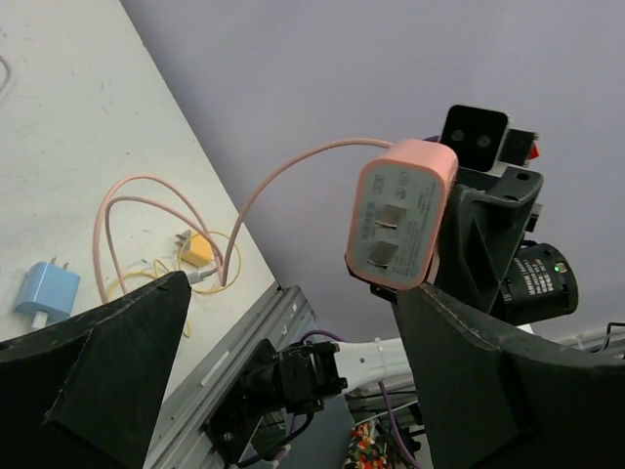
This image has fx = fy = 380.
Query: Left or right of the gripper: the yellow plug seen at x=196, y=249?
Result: Left.
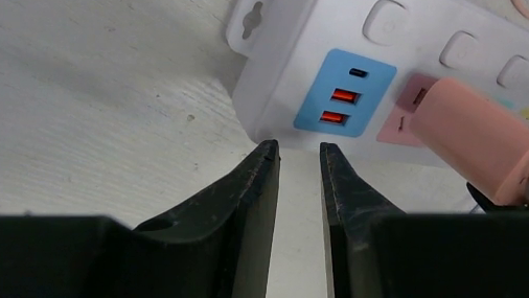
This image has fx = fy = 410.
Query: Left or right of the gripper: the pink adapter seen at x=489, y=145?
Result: Right.
